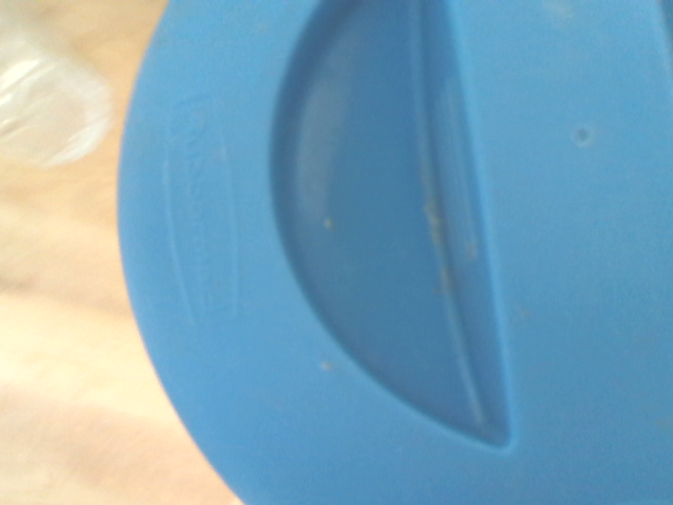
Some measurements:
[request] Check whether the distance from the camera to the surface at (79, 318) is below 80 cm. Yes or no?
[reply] Yes
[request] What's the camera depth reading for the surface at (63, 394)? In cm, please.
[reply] 39.1 cm.
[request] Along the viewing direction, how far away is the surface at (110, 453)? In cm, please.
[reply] The depth is 38.9 cm.
